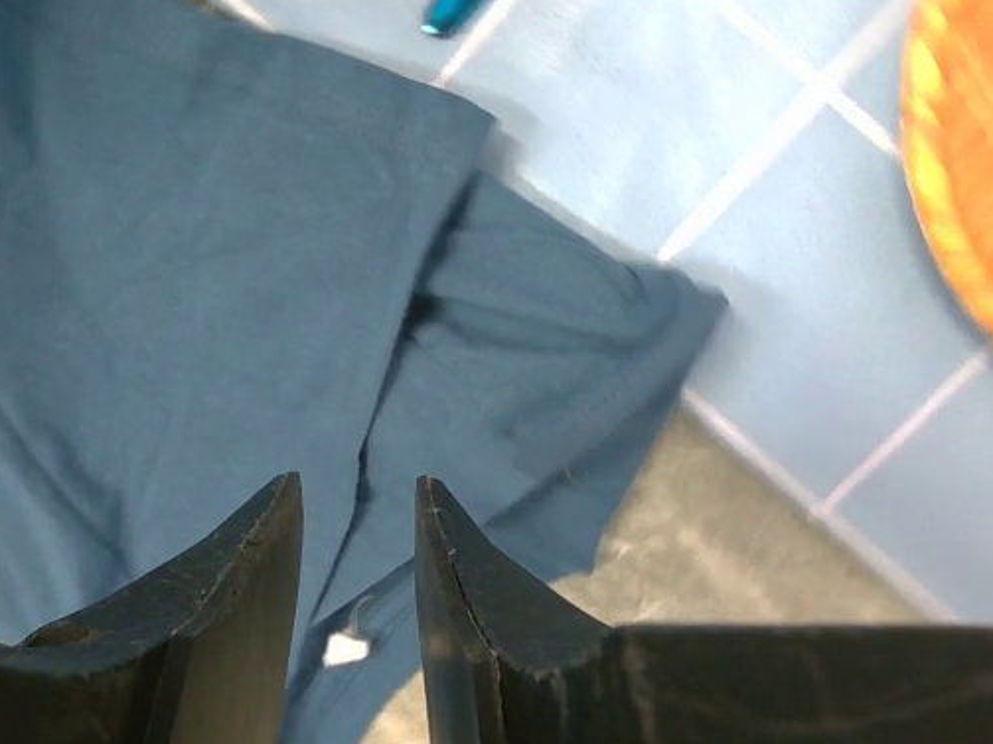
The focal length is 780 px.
1. Give me the side offset to the small white label, measured from the fingertips. Give it in inches.
0.4 to the left
2. For the next grasp on the orange plate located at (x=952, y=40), shift left or shift right?
right
3. How far does the arm still need to advance before the fingertips are even with the orange plate? Give it in inches. Leave out the unit.
3.8
